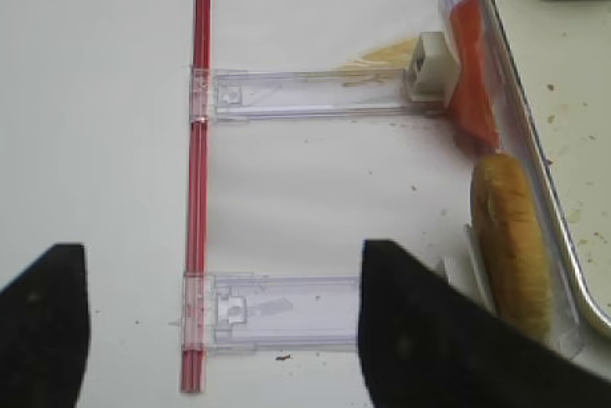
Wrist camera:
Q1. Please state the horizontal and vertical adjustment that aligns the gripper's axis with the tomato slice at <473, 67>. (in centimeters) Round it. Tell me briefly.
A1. It's 14 cm to the right and 2 cm down.

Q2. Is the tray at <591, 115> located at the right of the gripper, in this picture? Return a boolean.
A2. True

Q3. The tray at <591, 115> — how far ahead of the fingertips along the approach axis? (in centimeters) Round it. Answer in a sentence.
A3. The remaining forward travel before the fingers are even with the tray at <591, 115> is 26 cm.

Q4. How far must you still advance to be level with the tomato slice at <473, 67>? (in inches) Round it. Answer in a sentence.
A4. The fingertips would draw even with the tomato slice at <473, 67> after a forward move of 9 in.

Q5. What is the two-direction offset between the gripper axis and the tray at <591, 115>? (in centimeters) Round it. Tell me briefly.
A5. Move 22 cm to the right and 6 cm down.

